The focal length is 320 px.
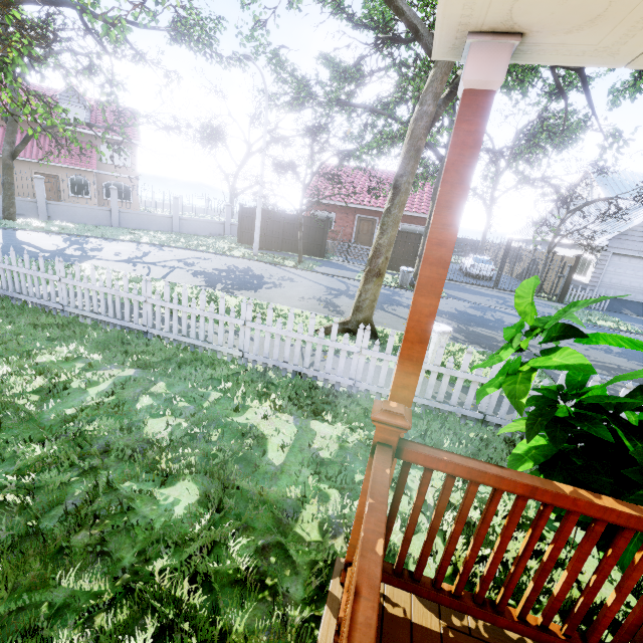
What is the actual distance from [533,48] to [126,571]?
4118 millimetres

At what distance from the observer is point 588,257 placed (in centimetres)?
1944

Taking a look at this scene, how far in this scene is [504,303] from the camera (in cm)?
1559

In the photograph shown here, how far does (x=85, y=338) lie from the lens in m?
5.61

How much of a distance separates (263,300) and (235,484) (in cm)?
759

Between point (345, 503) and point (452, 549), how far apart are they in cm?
181

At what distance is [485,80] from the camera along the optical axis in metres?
1.66

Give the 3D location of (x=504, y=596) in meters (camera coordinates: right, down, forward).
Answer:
(0.85, 1.28, 1.50)

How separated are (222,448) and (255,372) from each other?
1.73m

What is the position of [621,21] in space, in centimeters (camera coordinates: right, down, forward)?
(129, -129, 138)

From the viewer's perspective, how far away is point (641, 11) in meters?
1.31

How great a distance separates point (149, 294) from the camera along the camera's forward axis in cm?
585

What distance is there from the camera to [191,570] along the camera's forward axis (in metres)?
2.35

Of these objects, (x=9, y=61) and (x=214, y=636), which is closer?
(x=214, y=636)

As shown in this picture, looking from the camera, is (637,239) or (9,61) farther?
(637,239)

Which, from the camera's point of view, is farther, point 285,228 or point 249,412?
point 285,228

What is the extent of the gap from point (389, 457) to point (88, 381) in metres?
4.52

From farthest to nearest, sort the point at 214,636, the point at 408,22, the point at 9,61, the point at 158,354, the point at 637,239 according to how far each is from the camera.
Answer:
the point at 637,239, the point at 408,22, the point at 9,61, the point at 158,354, the point at 214,636

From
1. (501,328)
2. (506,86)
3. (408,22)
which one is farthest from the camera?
(506,86)

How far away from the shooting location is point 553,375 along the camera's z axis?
767 cm

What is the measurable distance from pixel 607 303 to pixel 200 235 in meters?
25.6

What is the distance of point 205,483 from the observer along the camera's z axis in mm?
3037

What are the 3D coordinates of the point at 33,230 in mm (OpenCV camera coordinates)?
(-14451, -4565, 16141)
